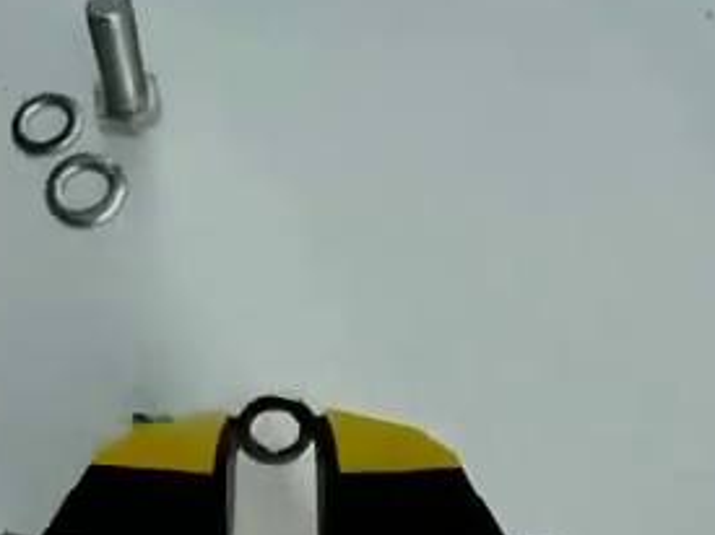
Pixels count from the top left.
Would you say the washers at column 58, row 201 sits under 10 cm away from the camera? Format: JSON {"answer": false}
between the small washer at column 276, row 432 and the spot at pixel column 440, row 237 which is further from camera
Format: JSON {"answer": "spot at pixel column 440, row 237"}
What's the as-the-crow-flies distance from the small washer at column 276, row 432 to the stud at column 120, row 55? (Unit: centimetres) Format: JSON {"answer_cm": 16.0}
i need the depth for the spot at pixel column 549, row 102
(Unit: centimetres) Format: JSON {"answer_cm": 29.7}
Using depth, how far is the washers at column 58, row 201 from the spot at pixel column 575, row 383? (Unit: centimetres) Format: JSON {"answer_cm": 24.4}
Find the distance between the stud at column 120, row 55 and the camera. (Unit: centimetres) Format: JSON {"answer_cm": 19.1}
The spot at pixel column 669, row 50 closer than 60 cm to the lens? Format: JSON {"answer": true}
